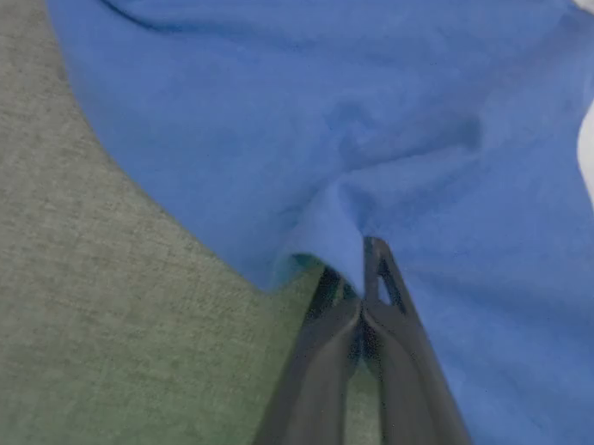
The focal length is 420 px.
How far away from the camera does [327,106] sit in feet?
0.418

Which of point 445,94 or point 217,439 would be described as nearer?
point 217,439

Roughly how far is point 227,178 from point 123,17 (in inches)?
2.22

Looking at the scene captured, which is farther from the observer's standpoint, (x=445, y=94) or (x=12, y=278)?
(x=445, y=94)

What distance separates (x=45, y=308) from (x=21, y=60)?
0.069 meters

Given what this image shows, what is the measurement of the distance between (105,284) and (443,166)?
95 mm

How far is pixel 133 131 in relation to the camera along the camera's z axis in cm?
12.0

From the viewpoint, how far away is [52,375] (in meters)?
0.102

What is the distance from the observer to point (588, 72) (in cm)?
13.3

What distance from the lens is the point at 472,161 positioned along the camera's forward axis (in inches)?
4.75

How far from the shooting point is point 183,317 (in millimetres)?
108

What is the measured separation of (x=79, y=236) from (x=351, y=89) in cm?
8.6

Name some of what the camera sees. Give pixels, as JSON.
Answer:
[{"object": "puckered blue hem", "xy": [313, 246]}]

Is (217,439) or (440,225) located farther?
(440,225)

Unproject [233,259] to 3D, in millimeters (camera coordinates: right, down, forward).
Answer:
(-17, 10, 117)

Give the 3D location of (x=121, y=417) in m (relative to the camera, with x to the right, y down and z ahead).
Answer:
(-0.040, 0.045, 0.101)

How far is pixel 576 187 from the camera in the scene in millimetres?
130

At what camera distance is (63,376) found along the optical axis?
10.2 cm
